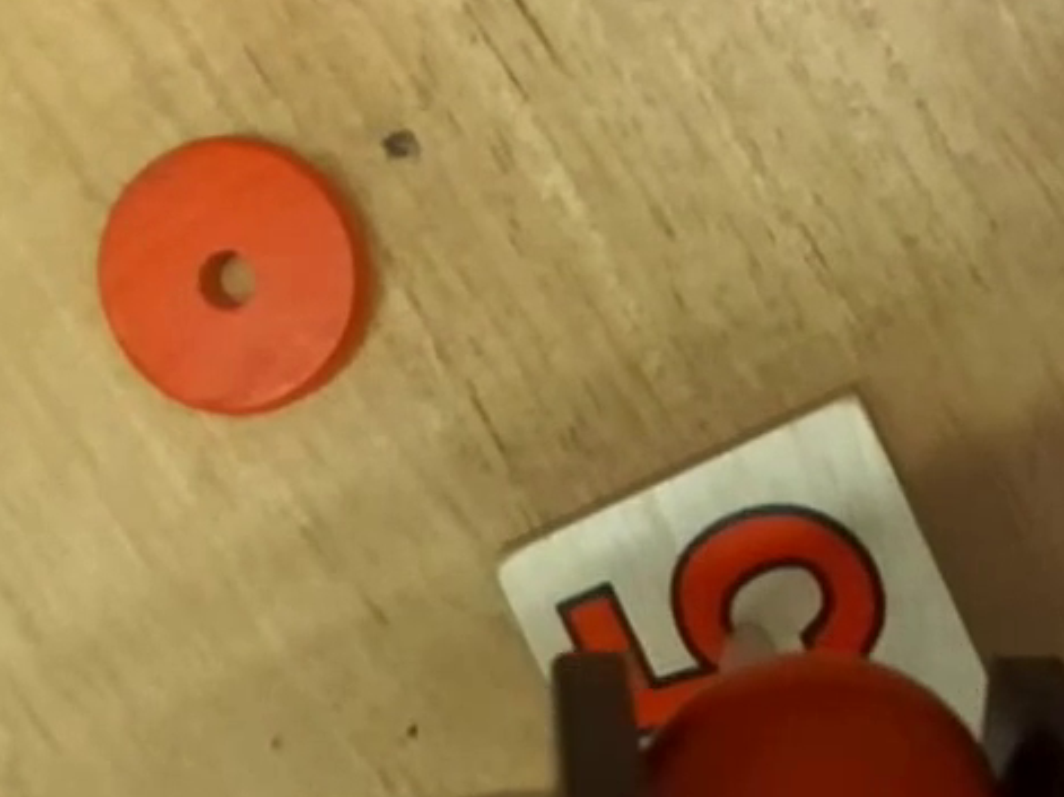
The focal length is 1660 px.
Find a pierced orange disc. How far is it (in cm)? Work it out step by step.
Location: (231, 285)
Opposite edges: (230, 138), (230, 412)
Size in pixels = 412 - 138 = 274 px
Actual size ≈ 3.6 cm
Depth = focal length × actual size / size in pixels = 1660 × 3.6 / 274 = 21.8 cm
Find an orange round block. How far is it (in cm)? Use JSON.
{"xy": [814, 759], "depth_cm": 15.8}
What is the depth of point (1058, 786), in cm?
14.6
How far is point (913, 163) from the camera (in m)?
0.22
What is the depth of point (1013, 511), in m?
0.23
